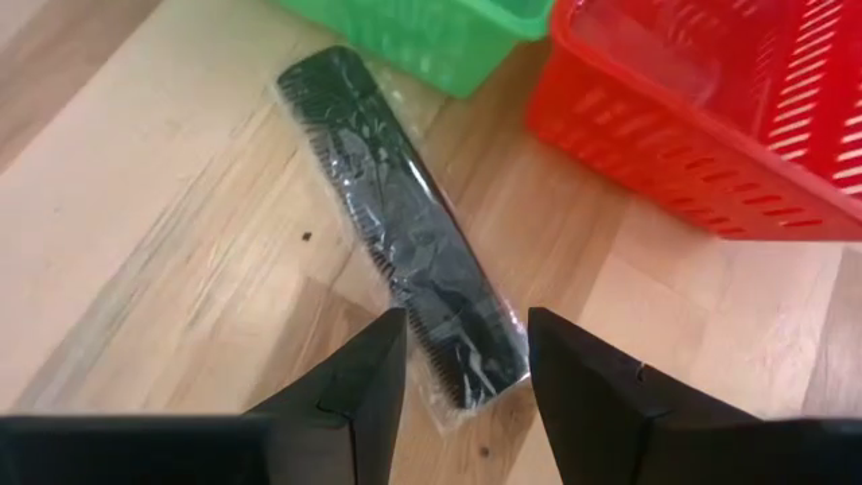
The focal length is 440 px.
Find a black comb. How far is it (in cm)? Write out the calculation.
Location: (465, 328)
Edge pixels: (311, 57), (501, 391)
Apparent size = √((501 − 311)² + (391 − 57)²) = 384 px
Physical size ≈ 12.7 cm
Depth = focal length × physical size / apparent size = 440 × 12.7 / 384 = 14.6 cm
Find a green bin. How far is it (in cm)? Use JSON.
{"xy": [447, 39], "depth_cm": 12.0}
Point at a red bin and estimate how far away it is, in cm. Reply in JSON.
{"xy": [668, 99], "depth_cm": 10.1}
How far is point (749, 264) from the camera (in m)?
0.16
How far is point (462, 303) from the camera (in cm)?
13.9
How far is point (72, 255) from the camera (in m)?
0.12
